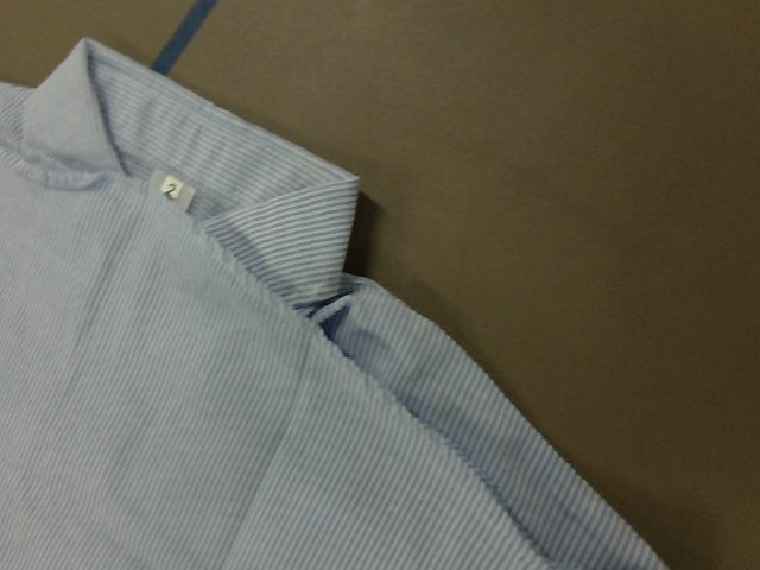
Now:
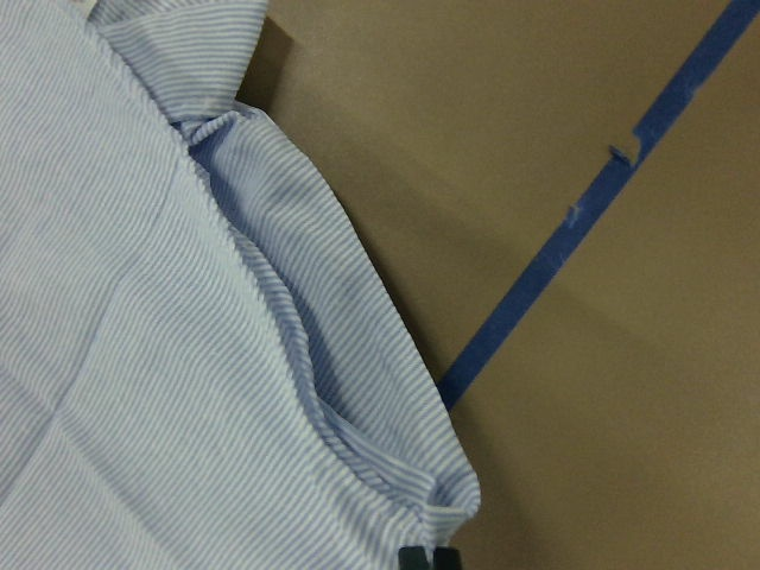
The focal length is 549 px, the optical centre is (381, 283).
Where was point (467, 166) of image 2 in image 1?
out of view
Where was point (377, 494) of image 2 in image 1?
out of view
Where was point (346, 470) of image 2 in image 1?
out of view
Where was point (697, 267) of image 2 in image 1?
out of view
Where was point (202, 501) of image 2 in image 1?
out of view
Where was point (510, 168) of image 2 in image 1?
out of view
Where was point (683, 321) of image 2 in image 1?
out of view
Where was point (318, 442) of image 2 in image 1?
out of view
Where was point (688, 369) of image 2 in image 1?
out of view
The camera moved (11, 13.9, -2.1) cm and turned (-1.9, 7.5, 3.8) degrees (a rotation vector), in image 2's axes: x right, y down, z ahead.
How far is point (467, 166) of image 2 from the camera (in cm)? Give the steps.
Match in image 1: out of view, so can't triangulate
Estimated depth ≈ 20.4 cm
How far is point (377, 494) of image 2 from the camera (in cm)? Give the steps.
Match in image 1: out of view, so can't triangulate
Estimated depth ≈ 17.1 cm
